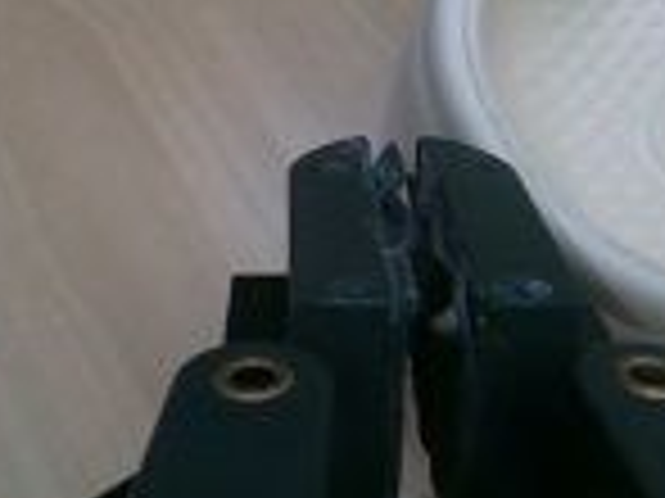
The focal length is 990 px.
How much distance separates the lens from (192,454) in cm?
6.5

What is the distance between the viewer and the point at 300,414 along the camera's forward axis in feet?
0.23

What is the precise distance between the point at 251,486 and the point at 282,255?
0.304 feet

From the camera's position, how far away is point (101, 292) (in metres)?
0.15

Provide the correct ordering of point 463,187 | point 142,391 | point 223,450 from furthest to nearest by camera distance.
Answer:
point 142,391 > point 463,187 > point 223,450

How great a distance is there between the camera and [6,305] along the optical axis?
15.1cm

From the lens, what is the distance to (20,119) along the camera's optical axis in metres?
0.17

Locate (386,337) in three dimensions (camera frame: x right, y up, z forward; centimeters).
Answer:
(0.4, -0.7, 7.8)

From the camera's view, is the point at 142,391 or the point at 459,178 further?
the point at 142,391

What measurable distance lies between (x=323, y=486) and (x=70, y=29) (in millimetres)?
131

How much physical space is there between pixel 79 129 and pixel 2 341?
0.125ft

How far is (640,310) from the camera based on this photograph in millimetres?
96

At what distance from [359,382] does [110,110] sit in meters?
0.10

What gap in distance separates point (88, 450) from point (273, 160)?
53 mm

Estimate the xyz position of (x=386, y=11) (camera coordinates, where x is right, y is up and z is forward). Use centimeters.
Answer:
(1.0, 4.3, 17.4)

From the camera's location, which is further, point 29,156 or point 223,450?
point 29,156

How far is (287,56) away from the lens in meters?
0.17

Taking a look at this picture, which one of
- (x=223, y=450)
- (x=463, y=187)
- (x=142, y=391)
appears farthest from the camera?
(x=142, y=391)

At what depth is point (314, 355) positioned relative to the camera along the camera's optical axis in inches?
3.05

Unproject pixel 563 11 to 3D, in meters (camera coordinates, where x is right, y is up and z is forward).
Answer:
(0.034, 0.035, 0.144)

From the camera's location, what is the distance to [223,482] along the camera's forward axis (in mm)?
63

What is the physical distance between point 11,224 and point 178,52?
41mm
